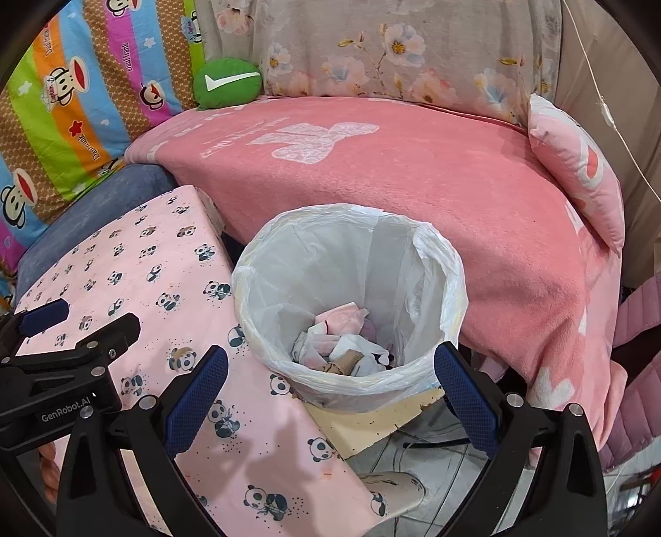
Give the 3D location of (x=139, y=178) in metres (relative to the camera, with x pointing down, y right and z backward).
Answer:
(-0.325, -0.630, -0.613)

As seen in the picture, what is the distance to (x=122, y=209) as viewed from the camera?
0.57 m

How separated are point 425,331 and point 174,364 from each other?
0.965ft

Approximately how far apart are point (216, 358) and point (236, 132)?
0.67 m

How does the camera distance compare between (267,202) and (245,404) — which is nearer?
(245,404)

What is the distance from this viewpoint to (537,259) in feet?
0.81

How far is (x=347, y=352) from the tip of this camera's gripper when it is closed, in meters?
0.27

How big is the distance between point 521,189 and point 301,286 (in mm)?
420

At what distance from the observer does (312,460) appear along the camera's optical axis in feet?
0.53

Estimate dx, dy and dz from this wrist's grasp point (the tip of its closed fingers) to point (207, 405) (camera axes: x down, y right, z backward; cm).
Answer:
(1.5, -5.1, 4.4)

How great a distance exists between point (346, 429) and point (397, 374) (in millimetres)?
263

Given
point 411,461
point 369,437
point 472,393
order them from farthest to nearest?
1. point 411,461
2. point 369,437
3. point 472,393

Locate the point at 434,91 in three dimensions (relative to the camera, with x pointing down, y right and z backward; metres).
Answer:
(-0.642, 0.353, -0.657)

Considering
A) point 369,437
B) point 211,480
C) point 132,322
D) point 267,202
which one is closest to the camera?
point 132,322

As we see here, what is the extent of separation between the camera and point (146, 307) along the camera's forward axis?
0.26 m

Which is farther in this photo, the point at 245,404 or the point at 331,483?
the point at 245,404

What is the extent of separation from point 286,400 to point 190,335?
0.413ft

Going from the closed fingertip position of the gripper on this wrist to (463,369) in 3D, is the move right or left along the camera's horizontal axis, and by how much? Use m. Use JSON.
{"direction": "right", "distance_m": 0.049}

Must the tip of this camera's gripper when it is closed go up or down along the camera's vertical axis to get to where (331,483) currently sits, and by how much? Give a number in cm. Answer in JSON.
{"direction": "down", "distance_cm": 11.9}

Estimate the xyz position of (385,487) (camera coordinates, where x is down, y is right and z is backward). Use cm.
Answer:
(20.8, 5.3, -18.8)

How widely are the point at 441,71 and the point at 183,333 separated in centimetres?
96.6

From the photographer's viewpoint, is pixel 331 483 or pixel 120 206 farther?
pixel 120 206

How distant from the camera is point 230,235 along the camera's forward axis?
624 mm

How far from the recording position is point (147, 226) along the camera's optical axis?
38.5 cm

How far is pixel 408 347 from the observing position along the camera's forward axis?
338mm

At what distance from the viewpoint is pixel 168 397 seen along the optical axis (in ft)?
0.23

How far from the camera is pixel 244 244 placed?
0.59 meters
